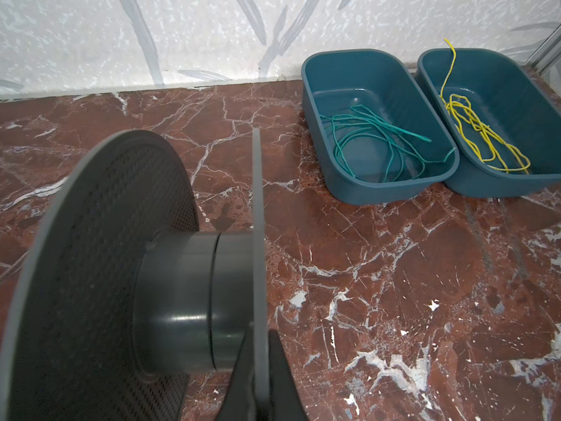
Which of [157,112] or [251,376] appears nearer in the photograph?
[251,376]

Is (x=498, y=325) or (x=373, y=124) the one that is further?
(x=373, y=124)

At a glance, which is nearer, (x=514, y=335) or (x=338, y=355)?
(x=338, y=355)

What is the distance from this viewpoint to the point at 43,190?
1.011 feet

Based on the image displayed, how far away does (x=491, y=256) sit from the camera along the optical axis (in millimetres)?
326

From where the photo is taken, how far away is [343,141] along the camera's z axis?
0.389 m

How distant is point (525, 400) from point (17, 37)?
800mm

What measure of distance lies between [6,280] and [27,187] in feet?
0.414

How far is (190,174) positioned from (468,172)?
1.223 feet

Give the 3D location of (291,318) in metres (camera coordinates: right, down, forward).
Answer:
(0.011, 0.114, 0.267)

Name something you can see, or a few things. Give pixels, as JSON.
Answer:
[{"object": "reel", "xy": [178, 288]}]

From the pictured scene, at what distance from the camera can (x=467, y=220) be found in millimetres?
347

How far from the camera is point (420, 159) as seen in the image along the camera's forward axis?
35.7 cm

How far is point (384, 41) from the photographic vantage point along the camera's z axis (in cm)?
47.4

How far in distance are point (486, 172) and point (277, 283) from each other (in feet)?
0.929

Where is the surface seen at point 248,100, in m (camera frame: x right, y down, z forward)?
(-0.059, -0.185, 0.420)

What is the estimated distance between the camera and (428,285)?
0.986ft

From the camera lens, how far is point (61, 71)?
0.396 m
